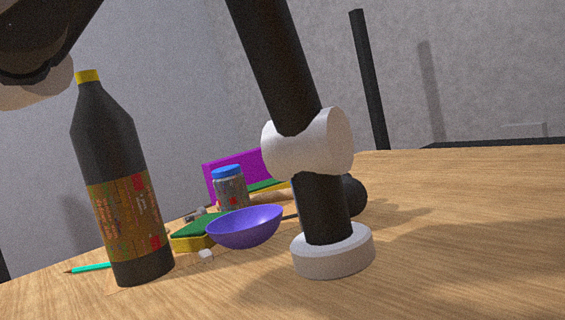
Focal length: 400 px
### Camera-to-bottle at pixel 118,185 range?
About 55.0 centimetres from the camera.

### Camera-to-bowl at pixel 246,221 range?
About 68.6 centimetres from the camera.

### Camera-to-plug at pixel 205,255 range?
About 58.7 centimetres from the camera.

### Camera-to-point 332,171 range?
About 43.5 centimetres from the camera.

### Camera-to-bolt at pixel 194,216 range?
About 82.7 centimetres from the camera.

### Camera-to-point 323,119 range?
About 42.5 centimetres from the camera.

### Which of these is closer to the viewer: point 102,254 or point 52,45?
Point 52,45 is in front.

